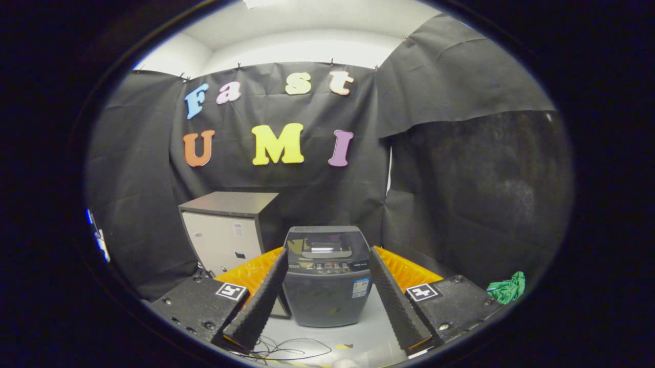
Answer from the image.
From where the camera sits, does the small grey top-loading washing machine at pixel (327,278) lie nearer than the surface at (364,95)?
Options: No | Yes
Yes
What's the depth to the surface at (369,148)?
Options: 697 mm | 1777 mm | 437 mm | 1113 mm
1113 mm
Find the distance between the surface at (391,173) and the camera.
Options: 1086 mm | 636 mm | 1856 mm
1086 mm
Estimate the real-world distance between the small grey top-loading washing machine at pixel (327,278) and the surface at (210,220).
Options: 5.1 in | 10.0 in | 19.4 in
19.4 in
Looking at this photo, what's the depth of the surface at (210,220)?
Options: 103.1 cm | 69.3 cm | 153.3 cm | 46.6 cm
46.6 cm
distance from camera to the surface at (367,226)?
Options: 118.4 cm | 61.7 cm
118.4 cm
